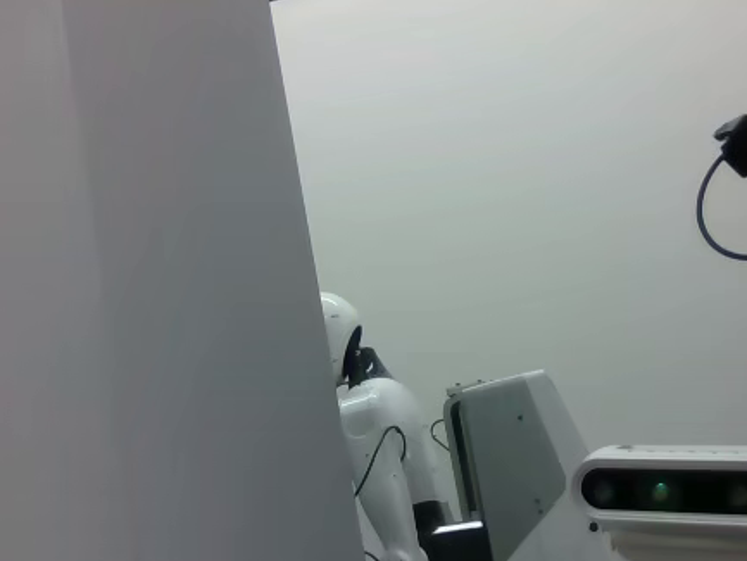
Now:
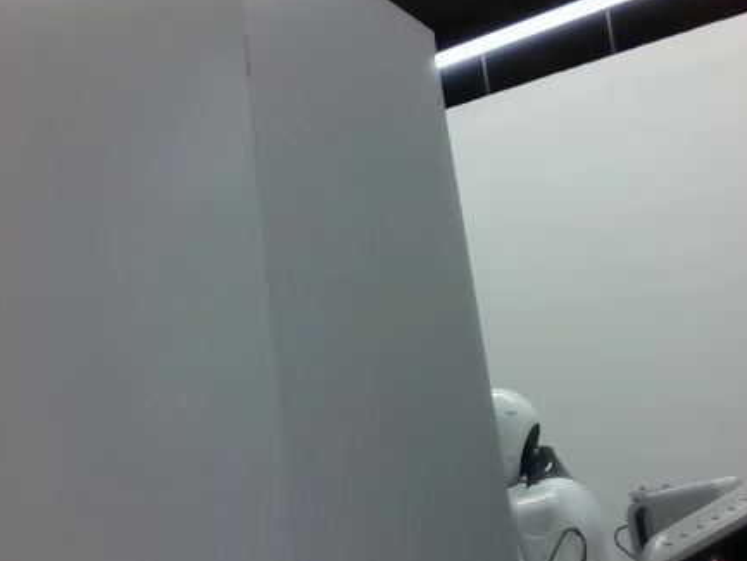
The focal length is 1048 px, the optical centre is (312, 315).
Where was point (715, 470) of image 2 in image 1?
[521, 363]
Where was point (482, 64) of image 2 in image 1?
out of view
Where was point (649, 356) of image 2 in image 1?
[462, 256]
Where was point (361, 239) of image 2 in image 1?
[186, 144]
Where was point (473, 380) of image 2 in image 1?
[303, 290]
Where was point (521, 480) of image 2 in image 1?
[344, 382]
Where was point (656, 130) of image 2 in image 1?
[470, 31]
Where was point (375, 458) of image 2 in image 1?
[206, 375]
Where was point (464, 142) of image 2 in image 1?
[283, 38]
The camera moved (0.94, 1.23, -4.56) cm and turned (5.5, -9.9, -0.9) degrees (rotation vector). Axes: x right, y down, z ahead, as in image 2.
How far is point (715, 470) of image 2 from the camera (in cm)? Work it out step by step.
Match in image 1: (521, 363)
Lens distortion: small
With the camera's turn undone = (521, 363) rotated by (-5.5, 9.9, 0.9) degrees = (720, 475)
Disparity in x = 720 - 715 = 5 px, too small to triangulate
Estimated depth: about 303.5 cm
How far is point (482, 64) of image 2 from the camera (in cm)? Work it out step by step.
Match in image 1: out of view, so can't triangulate
Estimated depth: about 490.2 cm
